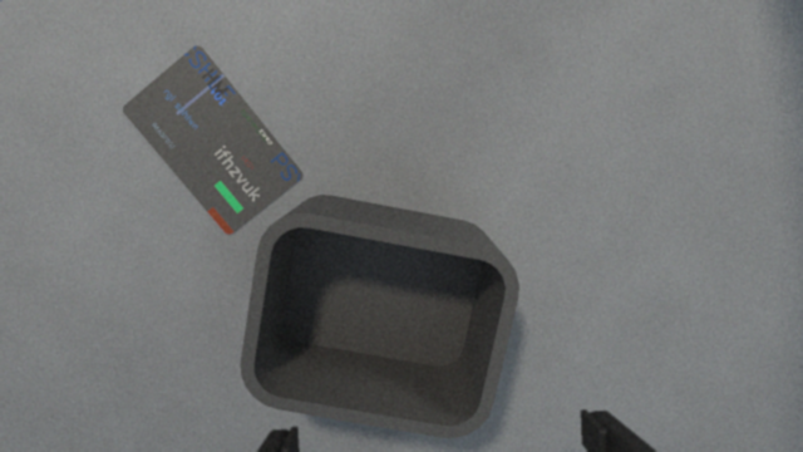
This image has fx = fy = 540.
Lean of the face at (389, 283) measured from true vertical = 90°
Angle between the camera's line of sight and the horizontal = 80°
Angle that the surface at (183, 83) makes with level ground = 0°
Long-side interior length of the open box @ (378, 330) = 101 millimeters
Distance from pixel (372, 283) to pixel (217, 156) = 106 millimeters
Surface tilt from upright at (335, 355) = 0°
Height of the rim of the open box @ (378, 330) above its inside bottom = 62 millimeters
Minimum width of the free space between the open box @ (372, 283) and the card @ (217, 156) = 10 millimeters
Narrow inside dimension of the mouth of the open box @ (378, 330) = 77 millimeters
